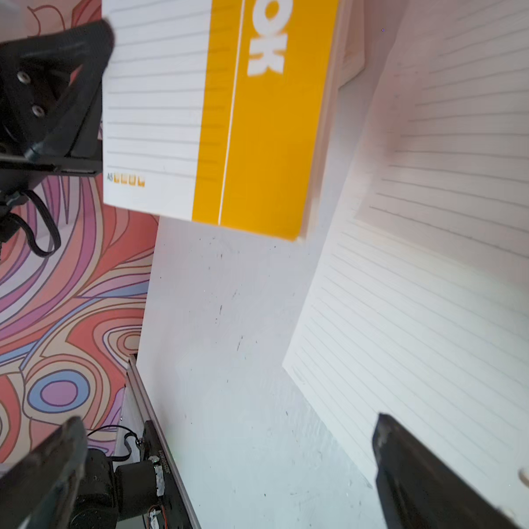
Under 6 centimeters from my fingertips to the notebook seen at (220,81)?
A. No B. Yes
A. No
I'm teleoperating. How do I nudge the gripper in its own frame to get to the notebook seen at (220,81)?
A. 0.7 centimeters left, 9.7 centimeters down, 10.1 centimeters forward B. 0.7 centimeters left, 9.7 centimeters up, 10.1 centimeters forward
B. 0.7 centimeters left, 9.7 centimeters up, 10.1 centimeters forward
